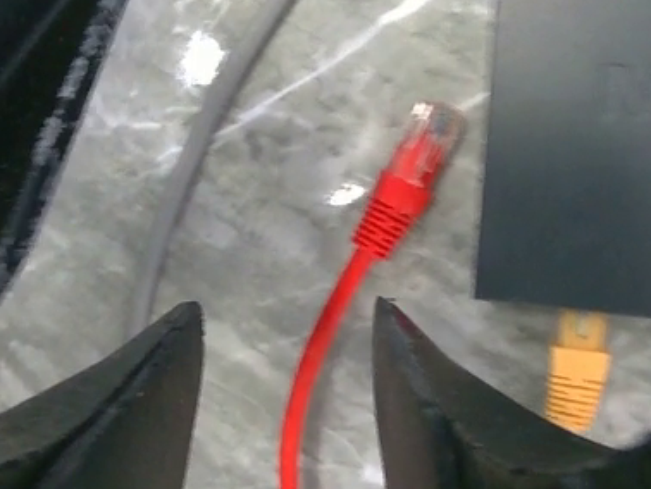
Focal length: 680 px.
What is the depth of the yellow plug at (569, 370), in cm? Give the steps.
Real span ≈ 1.3 cm
Edge pixels: (549, 368), (606, 374)
Span in pixels = √((606 − 549)² + (374 − 368)²) = 57 px
Distance = focal length × real span / span in pixels = 680 × 1.3 / 57 = 15.5 cm
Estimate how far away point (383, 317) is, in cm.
13.0
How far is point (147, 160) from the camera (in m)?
0.210
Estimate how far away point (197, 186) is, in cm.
20.6
